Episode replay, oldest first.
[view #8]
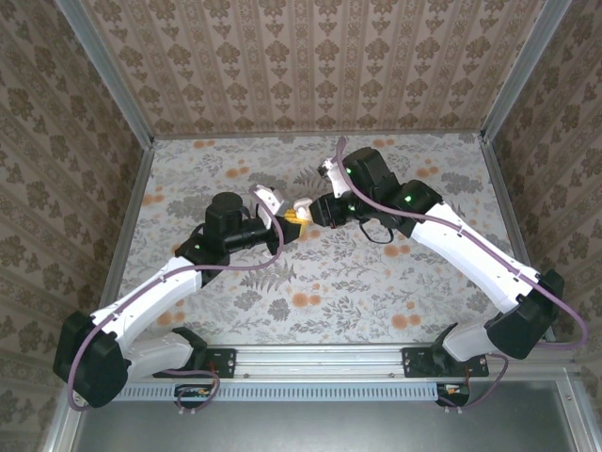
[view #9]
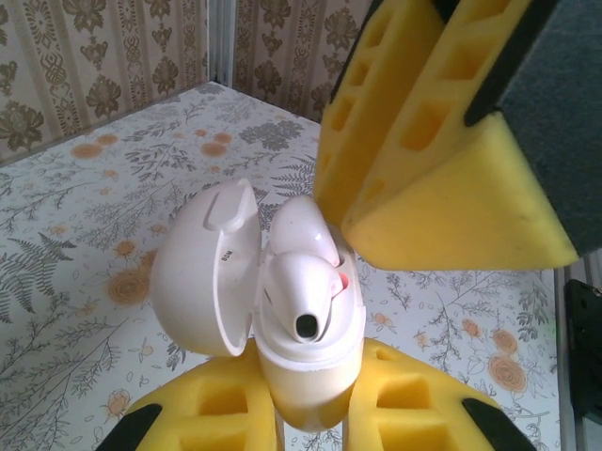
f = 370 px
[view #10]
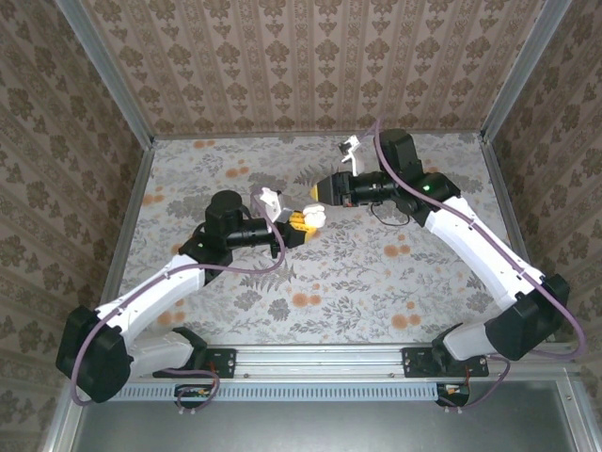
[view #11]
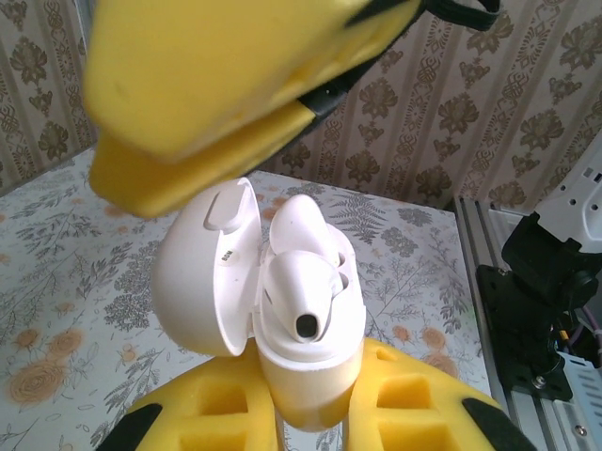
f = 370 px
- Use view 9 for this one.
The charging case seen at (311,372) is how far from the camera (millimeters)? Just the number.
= 60
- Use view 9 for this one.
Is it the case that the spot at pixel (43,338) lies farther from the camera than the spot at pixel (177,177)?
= nope
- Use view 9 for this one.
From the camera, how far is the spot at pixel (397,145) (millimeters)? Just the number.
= 69
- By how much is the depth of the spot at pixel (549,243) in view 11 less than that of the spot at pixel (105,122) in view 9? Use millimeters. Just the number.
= 254
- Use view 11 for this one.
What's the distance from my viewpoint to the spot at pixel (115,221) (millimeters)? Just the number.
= 536
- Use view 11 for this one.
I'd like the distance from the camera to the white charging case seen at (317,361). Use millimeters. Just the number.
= 60
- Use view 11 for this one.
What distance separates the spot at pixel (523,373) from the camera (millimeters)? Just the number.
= 397
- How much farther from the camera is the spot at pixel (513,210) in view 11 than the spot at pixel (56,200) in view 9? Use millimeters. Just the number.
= 251
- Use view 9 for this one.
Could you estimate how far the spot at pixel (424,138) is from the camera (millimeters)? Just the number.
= 68
